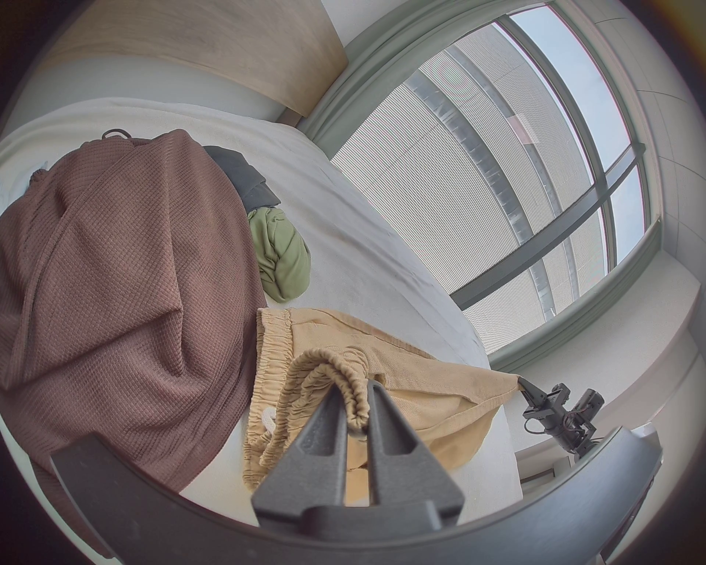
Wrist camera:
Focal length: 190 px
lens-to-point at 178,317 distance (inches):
3.6
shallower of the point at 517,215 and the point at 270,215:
point at 270,215
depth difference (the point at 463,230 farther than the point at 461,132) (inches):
12.4
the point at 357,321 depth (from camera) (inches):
11.0
